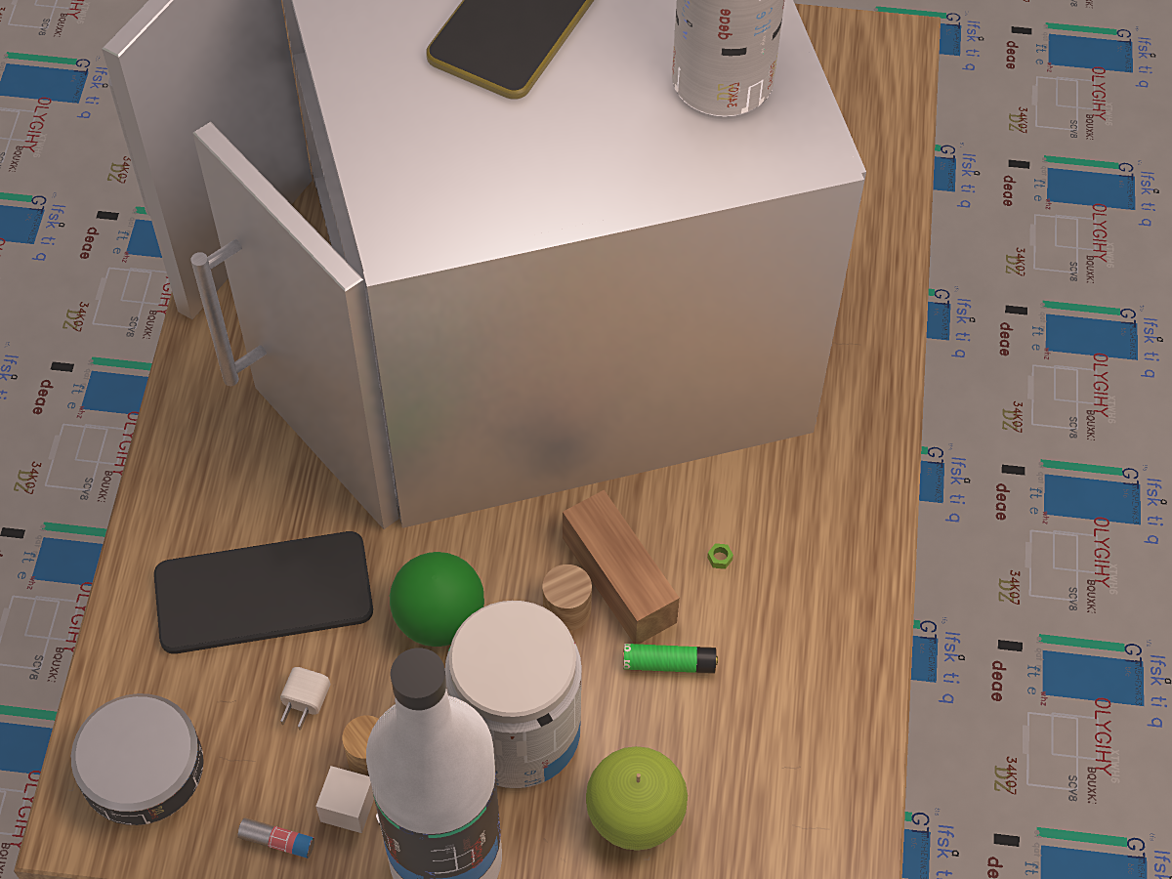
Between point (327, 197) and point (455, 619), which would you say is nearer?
point (455, 619)

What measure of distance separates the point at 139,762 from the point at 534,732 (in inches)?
10.78

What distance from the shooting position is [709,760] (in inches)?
56.06

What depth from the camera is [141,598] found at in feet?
4.869

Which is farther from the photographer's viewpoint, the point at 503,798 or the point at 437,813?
the point at 503,798

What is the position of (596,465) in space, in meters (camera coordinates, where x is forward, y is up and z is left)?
(1.512, -0.019, -0.008)

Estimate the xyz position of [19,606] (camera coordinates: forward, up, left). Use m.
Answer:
(2.390, -0.194, 0.658)

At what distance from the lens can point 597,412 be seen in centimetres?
144.8

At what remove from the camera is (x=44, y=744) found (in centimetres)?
230.3

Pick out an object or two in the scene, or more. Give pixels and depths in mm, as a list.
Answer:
- battery (670, 658): 1444 mm
- block (620, 567): 1454 mm

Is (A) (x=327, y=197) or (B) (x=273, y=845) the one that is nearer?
(B) (x=273, y=845)

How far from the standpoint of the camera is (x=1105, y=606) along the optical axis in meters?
2.401

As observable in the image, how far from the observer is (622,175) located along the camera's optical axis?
4.242ft

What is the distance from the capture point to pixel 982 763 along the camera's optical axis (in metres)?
2.300

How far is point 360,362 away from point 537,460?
207 millimetres

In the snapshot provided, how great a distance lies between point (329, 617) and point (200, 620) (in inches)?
3.61

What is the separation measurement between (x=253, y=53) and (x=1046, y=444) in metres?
1.329

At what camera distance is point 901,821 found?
140.2 cm
